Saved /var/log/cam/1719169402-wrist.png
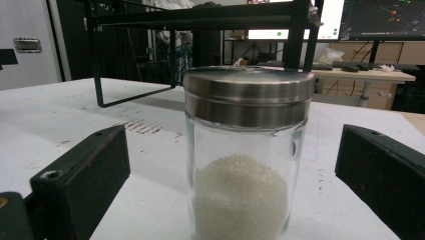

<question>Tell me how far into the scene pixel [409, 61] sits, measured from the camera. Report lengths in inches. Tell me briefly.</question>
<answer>The depth is 75.6 in.</answer>
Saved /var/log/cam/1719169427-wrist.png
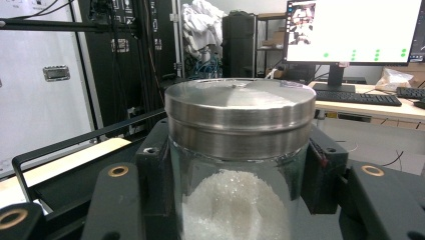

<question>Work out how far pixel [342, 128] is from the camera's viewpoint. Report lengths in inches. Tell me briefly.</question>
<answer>Estimated at 54.0 in.</answer>
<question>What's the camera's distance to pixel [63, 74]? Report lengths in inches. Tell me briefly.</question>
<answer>The camera is 62.6 in from pixel [63, 74].</answer>
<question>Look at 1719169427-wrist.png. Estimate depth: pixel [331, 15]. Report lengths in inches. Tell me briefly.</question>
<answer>It's 44.9 in away.</answer>
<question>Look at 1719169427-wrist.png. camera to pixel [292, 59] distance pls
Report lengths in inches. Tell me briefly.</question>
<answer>Pixel [292, 59] sits about 51.2 in away.</answer>
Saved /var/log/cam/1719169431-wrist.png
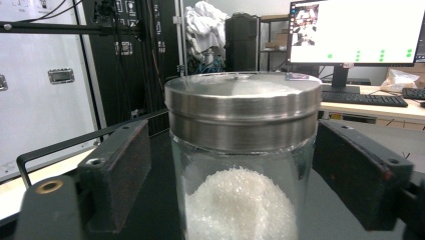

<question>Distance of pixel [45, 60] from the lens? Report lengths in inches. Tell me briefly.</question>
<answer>Around 58.5 in.</answer>
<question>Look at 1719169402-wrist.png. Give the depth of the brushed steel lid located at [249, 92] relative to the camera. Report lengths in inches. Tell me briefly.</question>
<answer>The camera is 2.5 in from the brushed steel lid located at [249, 92].</answer>
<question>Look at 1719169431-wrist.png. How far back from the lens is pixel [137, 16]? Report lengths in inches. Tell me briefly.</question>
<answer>It's 47.3 in away.</answer>
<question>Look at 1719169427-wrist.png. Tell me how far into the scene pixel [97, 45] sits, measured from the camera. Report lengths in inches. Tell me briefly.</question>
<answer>Somewhere near 67.6 in.</answer>
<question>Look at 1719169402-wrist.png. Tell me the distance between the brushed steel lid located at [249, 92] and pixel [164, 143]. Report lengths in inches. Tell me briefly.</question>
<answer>Around 8.0 in.</answer>
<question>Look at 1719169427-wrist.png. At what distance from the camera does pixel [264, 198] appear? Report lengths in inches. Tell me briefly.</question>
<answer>Depth: 2.7 in.</answer>
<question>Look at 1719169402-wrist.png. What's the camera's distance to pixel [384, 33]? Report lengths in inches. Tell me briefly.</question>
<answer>About 51.3 in from the camera.</answer>
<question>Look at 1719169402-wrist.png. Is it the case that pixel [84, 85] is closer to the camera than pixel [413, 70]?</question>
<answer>yes</answer>
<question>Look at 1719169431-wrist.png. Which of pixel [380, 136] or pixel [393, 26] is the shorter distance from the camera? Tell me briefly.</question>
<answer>pixel [393, 26]</answer>
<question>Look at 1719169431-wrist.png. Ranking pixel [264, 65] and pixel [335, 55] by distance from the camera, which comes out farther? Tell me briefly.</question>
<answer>Farther: pixel [264, 65]</answer>
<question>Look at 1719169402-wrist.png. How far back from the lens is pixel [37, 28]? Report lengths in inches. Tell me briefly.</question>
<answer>Its depth is about 62.8 in.</answer>
